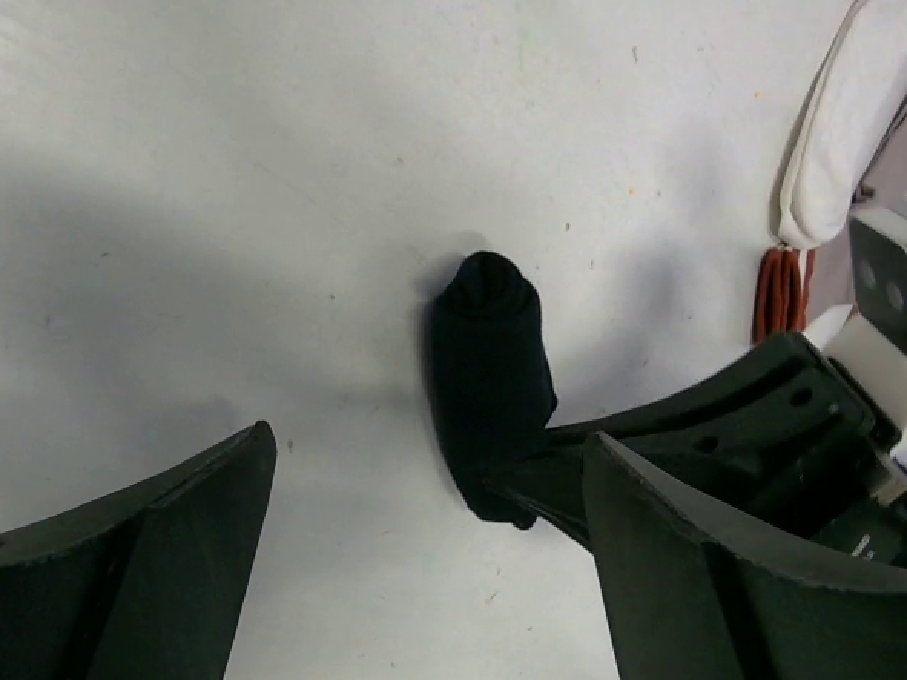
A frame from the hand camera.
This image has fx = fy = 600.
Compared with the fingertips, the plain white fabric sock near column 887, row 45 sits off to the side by 28.3 cm to the right.
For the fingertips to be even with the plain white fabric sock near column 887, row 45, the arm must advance 32.9 cm.
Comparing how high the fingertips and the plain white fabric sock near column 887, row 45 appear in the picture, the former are lower.
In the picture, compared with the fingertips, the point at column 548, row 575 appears lower.
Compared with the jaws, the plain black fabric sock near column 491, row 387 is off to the right.
